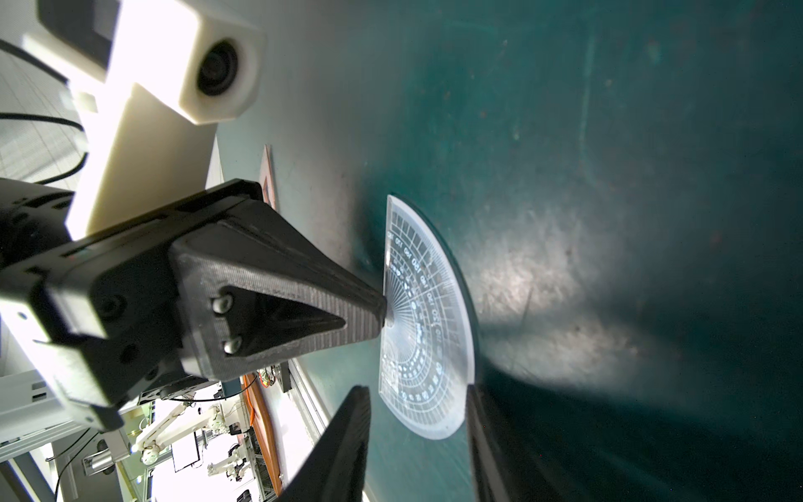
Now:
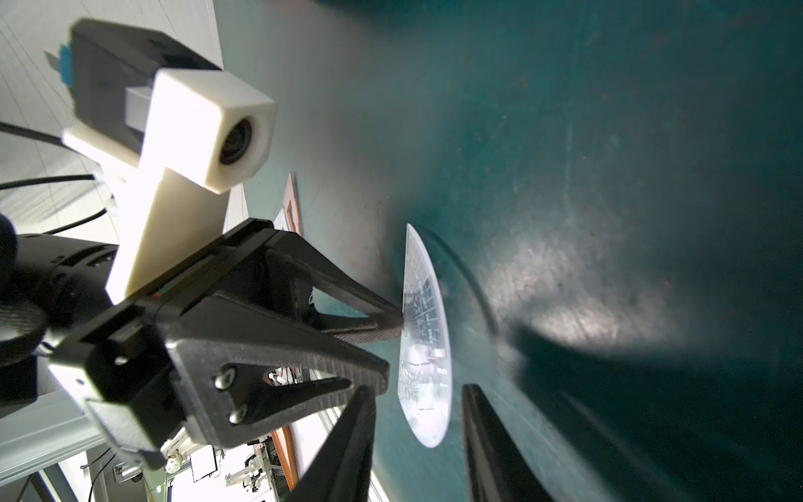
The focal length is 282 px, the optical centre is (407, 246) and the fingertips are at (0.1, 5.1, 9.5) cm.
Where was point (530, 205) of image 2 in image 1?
[534, 153]
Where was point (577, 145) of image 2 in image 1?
[600, 66]
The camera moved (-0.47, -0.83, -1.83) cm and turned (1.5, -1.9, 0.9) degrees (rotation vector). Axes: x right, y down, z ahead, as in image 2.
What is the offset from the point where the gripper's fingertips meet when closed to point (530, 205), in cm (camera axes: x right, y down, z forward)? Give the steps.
Match in image 1: (534, 153)
Lens distortion: small
With the camera's turn undone = (534, 153) rotated by (-1.5, 1.9, -0.9) degrees = (543, 158)
Shift in y = 158 - 205 = -47 px
Pixels from centre = 158 - 246 = -88 px
Depth = (focal length * move down - pixels from centre * move ahead) / shift = (282 * (-0.83) - (-88) * (-1.83)) / (-47) = (-234.06 - 161.04) / (-47) = -395.1 / (-47) = 8.4 cm
Right of the camera = (x - centre x) * depth / focal length = (530 - 407) * 8.4 / 282 = 3.7 cm
Down from the camera = (y - centre y) * depth / focal length = (205 - 246) * 8.4 / 282 = -1.2 cm
Offset = (right, down, depth) - fingertips = (3.7, -1.2, 8.4) - (0.1, 5.1, 9.5) = (3.6, -6.3, -1.1) cm
Between the fingers? no
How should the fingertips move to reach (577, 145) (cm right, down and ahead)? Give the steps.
Match in image 1: (600, 66)
Lens distortion: small
With the camera's turn undone = (600, 66) rotated by (-1.5, 1.9, -0.9) degrees = (608, 69)
Shift in y = 69 - 145 = -76 px
Pixels from centre = 69 - 246 = -177 px
Depth = (focal length * move down - pixels from centre * move ahead) / shift = (282 * (-0.83) - (-177) * (-1.83)) / (-76) = (-234.06 - 323.91) / (-76) = -557.97 / (-76) = 7.3 cm
Right of the camera ~ 4.4 cm
Down from the camera ~ -2.4 cm
Offset = (right, down, depth) - fingertips = (4.4, -2.4, 7.3) - (0.1, 5.1, 9.5) = (4.3, -7.5, -2.2) cm
Between the fingers? no
